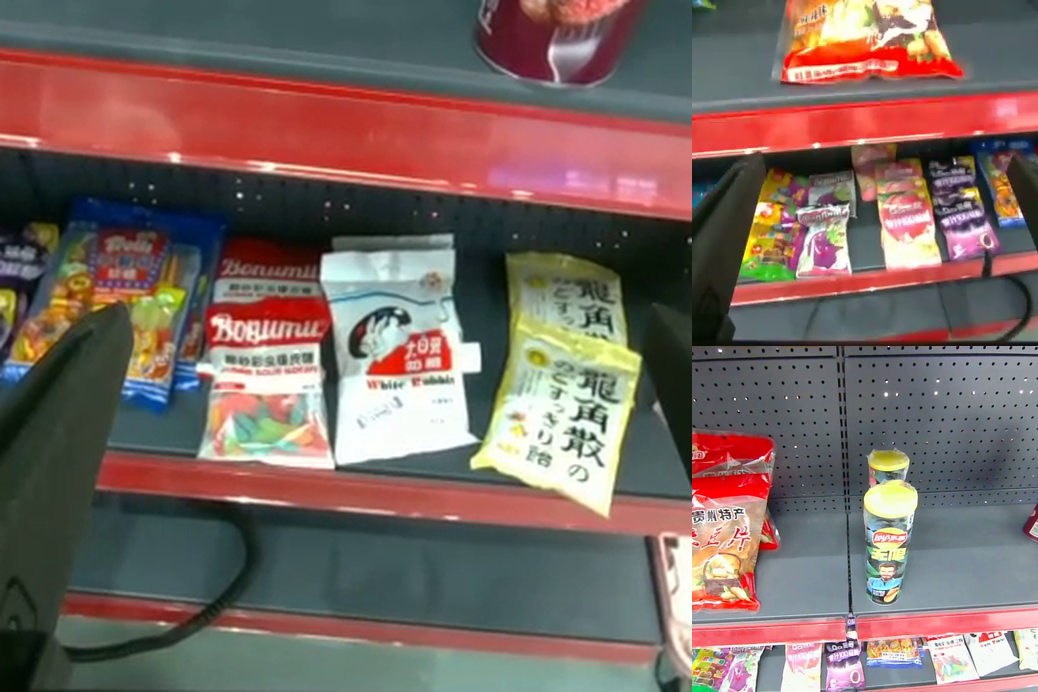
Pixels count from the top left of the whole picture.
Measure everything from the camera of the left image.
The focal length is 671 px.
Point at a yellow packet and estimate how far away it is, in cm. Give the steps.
Location: (569, 380)
Edge pixels: (498, 394), (622, 433)
Size in pixels = √((622 - 498)² + (433 - 394)²) = 130 px
Actual size ≈ 12.4 cm
Depth = focal length · actual size / size in pixels = 671 · 12.4 / 130 = 64.0 cm
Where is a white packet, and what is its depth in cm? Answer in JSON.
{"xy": [396, 350], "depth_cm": 66.0}
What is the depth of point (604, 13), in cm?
25.6
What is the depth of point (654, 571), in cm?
101.4
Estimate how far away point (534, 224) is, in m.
0.757
